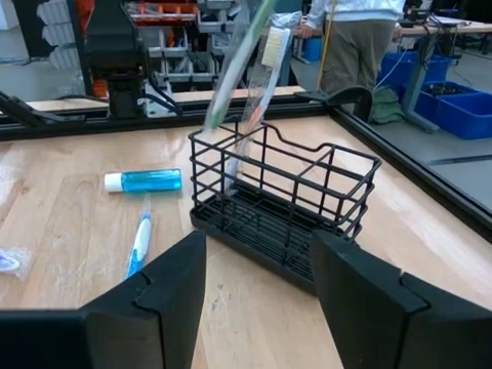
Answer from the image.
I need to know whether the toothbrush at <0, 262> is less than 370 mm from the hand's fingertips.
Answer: yep
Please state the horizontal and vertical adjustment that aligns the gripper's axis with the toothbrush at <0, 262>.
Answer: 212 mm left, then 110 mm down
